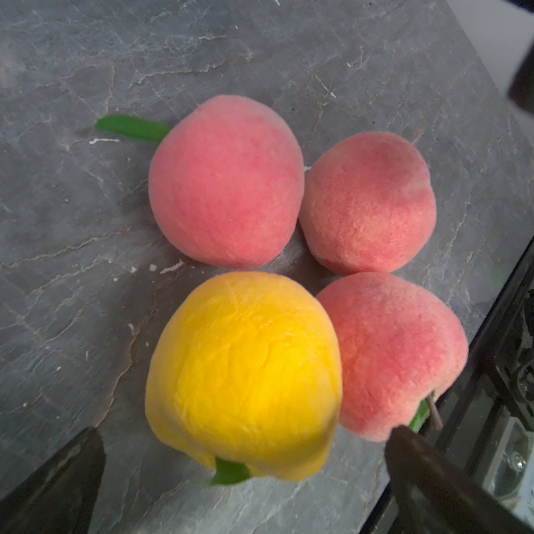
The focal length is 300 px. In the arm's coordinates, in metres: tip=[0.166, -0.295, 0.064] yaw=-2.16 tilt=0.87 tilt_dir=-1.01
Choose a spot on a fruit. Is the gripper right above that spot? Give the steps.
Fruit: at (244, 373)
Going straight down, the gripper lands at: (243, 439)
Offset right in the image ≈ -0.007 m
Offset up in the image ≈ 0.019 m
Image right, in the arm's axes = (cos(yaw), sin(yaw)) = (cos(-2.16), sin(-2.16)) = (-0.556, -0.831)
Image up, in the arm's axes = (-sin(yaw), cos(yaw)) = (0.831, -0.556)
Move = offset right · image right + offset up · image up = -0.007 · (-0.556, -0.831) + 0.019 · (0.831, -0.556) = (0.020, -0.005) m
Target = tip + move = (0.166, -0.295) + (0.020, -0.005) = (0.186, -0.300) m
Length of the move = √(0.020² + (-0.005)²) = 0.021 m
Lined up (within 0.02 m)? 0.021 ≥ 0.02, so no
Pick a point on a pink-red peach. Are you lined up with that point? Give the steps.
Pink-red peach: at (226, 176)
Going straight down, the gripper lands at: (243, 439)
Offset right in the image ≈ -0.010 m
Offset up in the image ≈ 0.085 m
Image right, in the arm's axes = (cos(yaw), sin(yaw)) = (cos(-2.16), sin(-2.16)) = (-0.556, -0.831)
Image up, in the arm's axes = (-sin(yaw), cos(yaw)) = (0.831, -0.556)
Move = offset right · image right + offset up · image up = -0.010 · (-0.556, -0.831) + 0.085 · (0.831, -0.556) = (0.076, -0.039) m
Target = tip + move = (0.166, -0.295) + (0.076, -0.039) = (0.242, -0.334) m
Length of the move = √(0.076² + (-0.039)²) = 0.085 m
Lined up (within 0.02 m)? 0.085 ≥ 0.02, so no
